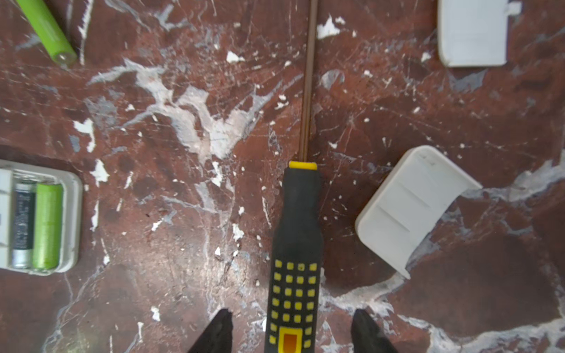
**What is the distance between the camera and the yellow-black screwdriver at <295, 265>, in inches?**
4.2 inches

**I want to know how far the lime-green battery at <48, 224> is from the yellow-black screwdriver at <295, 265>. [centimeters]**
13.2 centimeters

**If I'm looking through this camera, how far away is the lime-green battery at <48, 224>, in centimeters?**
12.8 centimeters

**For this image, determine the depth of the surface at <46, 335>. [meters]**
0.144 meters

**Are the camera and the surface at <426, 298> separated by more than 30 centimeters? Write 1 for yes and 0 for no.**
0

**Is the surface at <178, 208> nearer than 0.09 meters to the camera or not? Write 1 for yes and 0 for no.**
0

